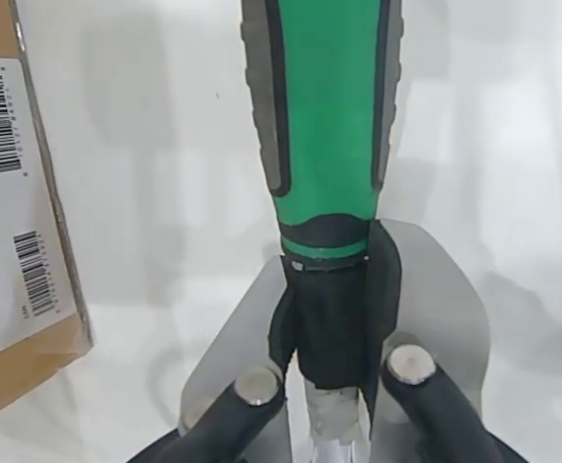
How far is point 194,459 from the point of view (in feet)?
0.252

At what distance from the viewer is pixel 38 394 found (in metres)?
0.268

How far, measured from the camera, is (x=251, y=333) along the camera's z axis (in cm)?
10.4

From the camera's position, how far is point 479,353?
8.8 cm

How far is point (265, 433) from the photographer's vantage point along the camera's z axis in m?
0.085

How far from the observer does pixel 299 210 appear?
4.10 inches

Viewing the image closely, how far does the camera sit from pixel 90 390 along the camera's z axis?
9.83 inches

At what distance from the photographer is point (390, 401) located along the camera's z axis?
0.082m
